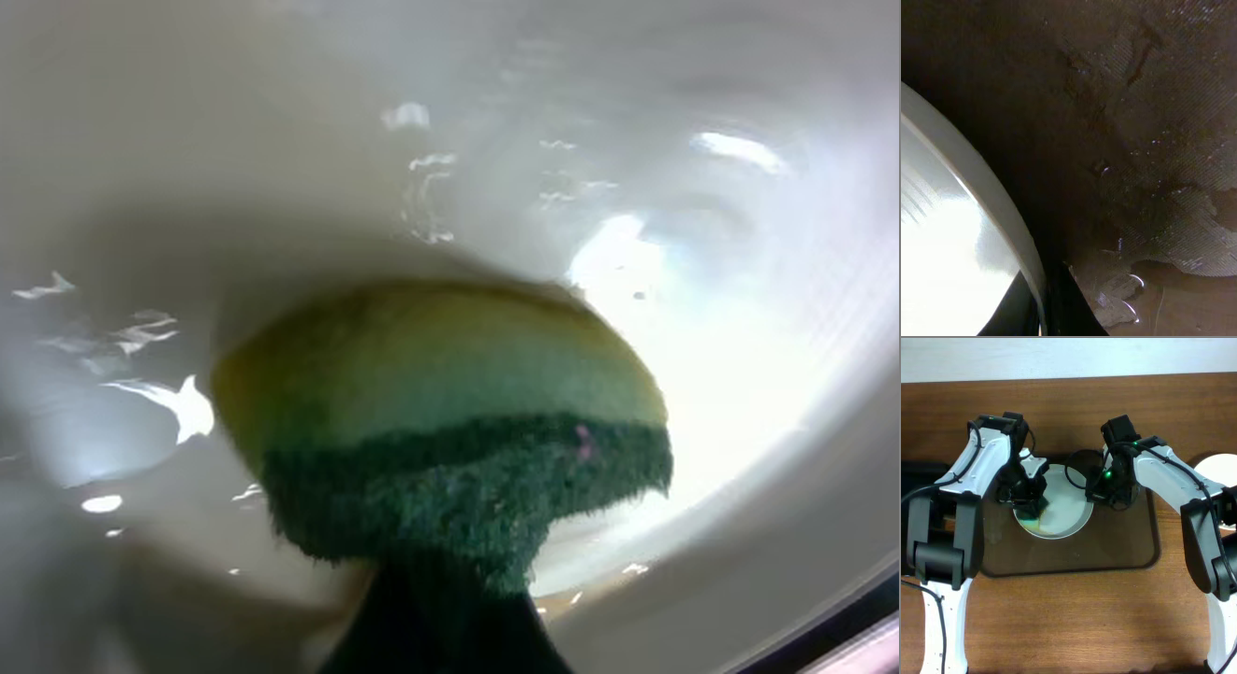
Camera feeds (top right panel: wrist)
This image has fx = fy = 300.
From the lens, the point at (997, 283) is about 11 centimetres away.
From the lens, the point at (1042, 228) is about 9 centimetres away.
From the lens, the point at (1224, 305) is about 8 centimetres away.
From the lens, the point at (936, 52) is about 8 centimetres away.
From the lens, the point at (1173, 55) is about 6 centimetres away.
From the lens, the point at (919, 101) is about 9 centimetres away.
